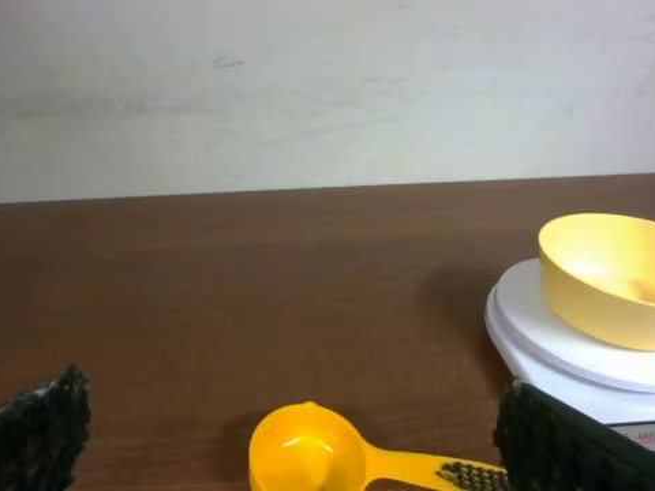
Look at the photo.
### From the camera, how far is the point at 89,321?
37.6cm

### Could you check if the point at 487,164 is closer to the camera than 40cm?
no

### What's nearer the camera in this picture, the point at 258,227 or the point at 363,450?
the point at 363,450

### Need depth of the point at 416,467 from the camera.
24.3cm

### Is distance camera to the point at 285,147 smaller than 100cm?
yes

### Does the point at 420,112 lie beyond 100cm of the camera?
no

